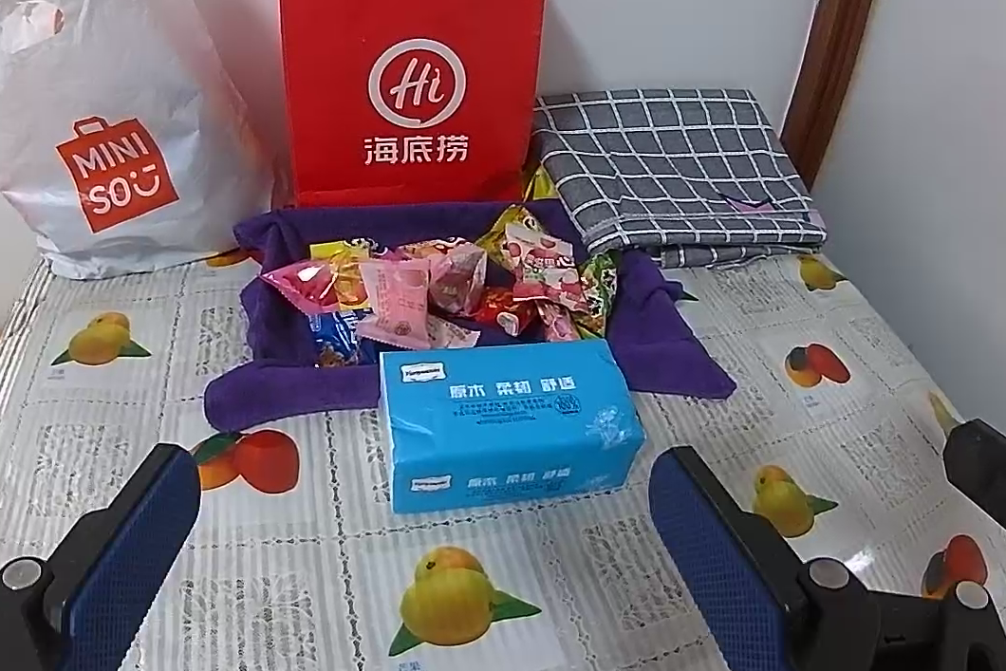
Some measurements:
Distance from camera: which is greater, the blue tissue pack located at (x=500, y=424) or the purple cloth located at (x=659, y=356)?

purple cloth

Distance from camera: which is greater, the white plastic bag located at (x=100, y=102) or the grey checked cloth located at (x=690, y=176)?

grey checked cloth

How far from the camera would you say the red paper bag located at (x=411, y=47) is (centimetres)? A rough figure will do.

45

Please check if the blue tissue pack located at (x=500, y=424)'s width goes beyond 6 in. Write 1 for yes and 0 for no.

0

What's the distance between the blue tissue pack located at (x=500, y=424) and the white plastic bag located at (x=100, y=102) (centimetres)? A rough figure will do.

37

